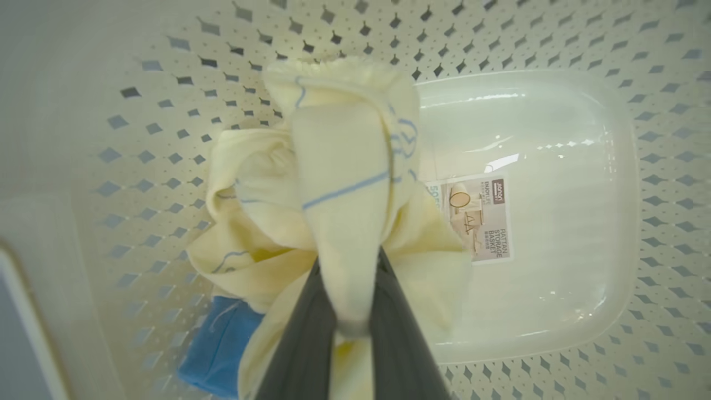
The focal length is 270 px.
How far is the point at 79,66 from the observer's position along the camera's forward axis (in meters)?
0.075

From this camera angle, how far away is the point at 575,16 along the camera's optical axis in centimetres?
9.9

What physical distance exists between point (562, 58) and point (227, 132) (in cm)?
17.5

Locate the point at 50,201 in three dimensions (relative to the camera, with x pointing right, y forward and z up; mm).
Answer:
(-101, 85, -1)

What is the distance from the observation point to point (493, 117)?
16.8 cm

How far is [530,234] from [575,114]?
0.266 feet

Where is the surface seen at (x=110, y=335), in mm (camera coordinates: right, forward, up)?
(-97, 104, -55)

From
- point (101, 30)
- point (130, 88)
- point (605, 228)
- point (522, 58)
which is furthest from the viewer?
point (605, 228)

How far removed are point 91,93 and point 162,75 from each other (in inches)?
0.91

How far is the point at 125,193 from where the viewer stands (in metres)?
0.110

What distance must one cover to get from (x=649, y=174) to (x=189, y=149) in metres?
0.247

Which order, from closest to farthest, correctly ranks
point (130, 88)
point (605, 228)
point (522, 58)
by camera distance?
point (130, 88)
point (522, 58)
point (605, 228)

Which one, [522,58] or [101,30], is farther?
[522,58]

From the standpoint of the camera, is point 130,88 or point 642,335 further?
point 642,335

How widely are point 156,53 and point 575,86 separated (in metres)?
0.205

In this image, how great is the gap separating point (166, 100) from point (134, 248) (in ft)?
0.214

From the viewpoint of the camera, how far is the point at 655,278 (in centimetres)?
14.4

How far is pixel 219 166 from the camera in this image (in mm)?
143

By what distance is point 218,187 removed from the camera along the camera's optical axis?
0.143 meters

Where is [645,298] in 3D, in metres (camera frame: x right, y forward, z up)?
(0.171, 0.149, -0.059)

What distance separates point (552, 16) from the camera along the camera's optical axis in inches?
3.95

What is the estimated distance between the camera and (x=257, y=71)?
11.9 centimetres

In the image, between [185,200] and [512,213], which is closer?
[185,200]
